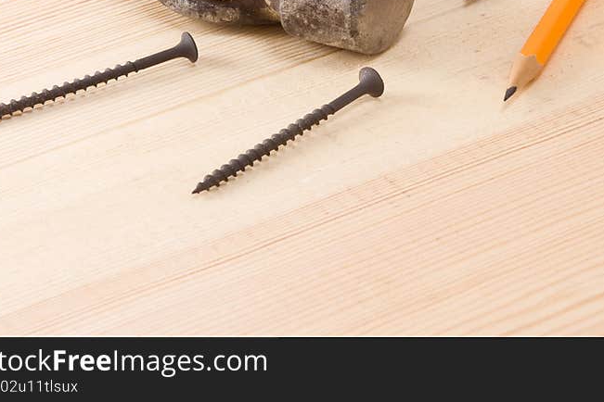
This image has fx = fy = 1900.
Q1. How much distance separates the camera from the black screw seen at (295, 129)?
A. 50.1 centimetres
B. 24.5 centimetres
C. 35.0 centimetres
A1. A

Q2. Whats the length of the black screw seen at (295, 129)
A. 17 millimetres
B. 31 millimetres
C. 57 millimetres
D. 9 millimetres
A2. C

